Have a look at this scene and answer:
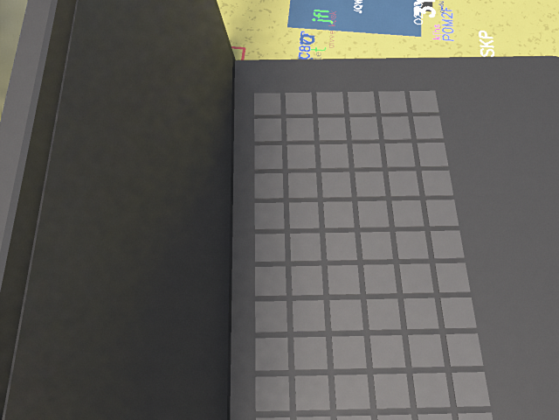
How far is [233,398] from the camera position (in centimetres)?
29.4

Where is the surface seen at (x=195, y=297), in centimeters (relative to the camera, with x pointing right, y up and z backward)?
(-3.4, -3.5, -24.7)

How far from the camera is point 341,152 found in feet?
1.174

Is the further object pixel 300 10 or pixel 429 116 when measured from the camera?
pixel 300 10

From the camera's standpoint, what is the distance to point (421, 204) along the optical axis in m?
0.344

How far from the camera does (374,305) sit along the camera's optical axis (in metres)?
0.315

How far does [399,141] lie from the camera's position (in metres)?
0.363

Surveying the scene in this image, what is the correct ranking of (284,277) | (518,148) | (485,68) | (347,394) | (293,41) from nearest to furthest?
(347,394)
(284,277)
(518,148)
(485,68)
(293,41)

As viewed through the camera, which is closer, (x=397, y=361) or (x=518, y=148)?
(x=397, y=361)

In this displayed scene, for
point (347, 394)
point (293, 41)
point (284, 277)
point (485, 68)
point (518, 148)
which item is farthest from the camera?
point (293, 41)

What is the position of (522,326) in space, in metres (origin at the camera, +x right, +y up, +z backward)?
(0.123, -0.059, -0.311)

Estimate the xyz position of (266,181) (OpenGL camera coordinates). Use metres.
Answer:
(-0.007, 0.016, -0.349)

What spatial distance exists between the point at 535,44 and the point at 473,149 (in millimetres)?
109

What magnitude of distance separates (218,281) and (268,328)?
3.9 cm

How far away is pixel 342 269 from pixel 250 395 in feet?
0.263

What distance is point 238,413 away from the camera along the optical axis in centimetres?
29.1

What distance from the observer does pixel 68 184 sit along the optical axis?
0.146 metres

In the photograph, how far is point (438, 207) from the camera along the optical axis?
34.1 centimetres

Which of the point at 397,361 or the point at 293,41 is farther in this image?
the point at 293,41

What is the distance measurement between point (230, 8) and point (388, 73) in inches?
4.83

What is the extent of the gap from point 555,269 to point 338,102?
0.154 metres

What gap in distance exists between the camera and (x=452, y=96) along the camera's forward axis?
37.8cm

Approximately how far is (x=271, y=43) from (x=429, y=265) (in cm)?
18.6
